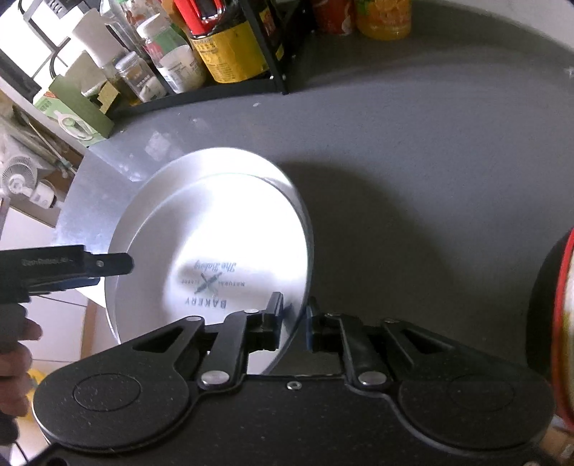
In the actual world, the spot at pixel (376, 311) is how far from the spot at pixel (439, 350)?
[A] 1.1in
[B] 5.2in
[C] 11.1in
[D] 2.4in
B
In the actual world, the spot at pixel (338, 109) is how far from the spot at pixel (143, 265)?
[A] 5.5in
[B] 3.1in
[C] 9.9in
C
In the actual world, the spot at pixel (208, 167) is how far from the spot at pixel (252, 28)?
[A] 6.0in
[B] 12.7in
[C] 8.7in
A
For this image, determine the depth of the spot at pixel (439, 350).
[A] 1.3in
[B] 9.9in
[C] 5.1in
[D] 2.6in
D
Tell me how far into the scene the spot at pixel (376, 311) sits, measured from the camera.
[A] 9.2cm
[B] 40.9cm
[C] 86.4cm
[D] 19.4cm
D
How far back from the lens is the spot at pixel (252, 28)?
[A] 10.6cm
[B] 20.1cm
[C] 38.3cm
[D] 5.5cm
B
